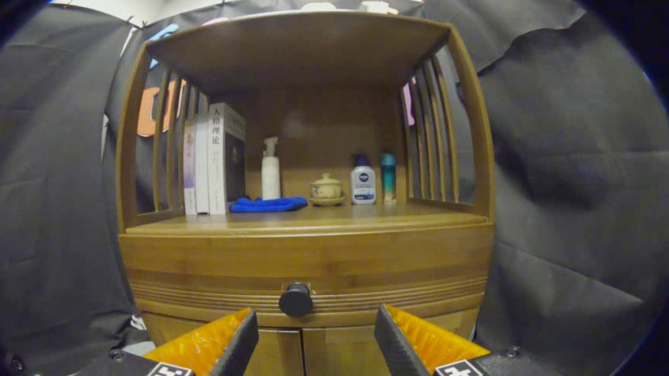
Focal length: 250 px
For this image, determine the depth of the spot at <455, 90>. No need to be exact. Use a full sentence.
From the lens, the spot at <455, 90> is about 36 inches away.

What's the depth to the spot at <390, 65>? No need to be exact. Use a full sentence.
The spot at <390, 65> appears at a camera distance of 20 inches.

Less than 37 inches from the camera: is that where the spot at <174, 196> is? (yes/no)
yes

What's the distance between the spot at <241, 318> and the spot at <455, 90>? No need to be exact. Use a full sentence.
A string stretched from the spot at <241, 318> to the spot at <455, 90> would measure 45 inches.

I'm trying to tell which is farther from the camera, the spot at <241, 318> or the spot at <398, 188>. Use a full sentence.
Comparing the spot at <398, 188> and the spot at <241, 318>, the more distant object is the spot at <398, 188>.

What's the range from the camera to the spot at <332, 247>? No need to be exact. Use a full sentence.
The spot at <332, 247> lies at roughly 11 inches from the camera.

Estimate the camera's range to the spot at <285, 373>. No need to be exact. Use a full sentence.
The camera's distance to the spot at <285, 373> comes out to 10 inches.

I'm wondering how far the spot at <174, 196> is from the spot at <285, 373>. No need to be exact. Use a full sentence.
The distance of the spot at <285, 373> from the spot at <174, 196> is about 17 inches.

